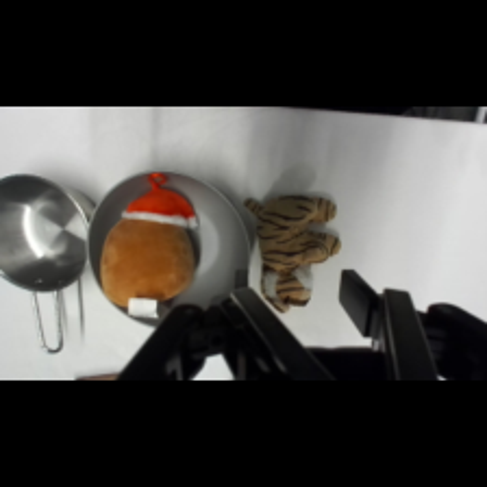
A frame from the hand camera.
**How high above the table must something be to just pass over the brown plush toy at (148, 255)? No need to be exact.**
Its top is 9 cm up.

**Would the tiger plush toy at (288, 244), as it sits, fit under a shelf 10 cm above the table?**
Yes.

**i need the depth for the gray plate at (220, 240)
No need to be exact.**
That's 33 cm.

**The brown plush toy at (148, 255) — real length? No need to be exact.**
around 13 cm

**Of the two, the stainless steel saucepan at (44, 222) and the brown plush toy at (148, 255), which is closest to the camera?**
Closer: the brown plush toy

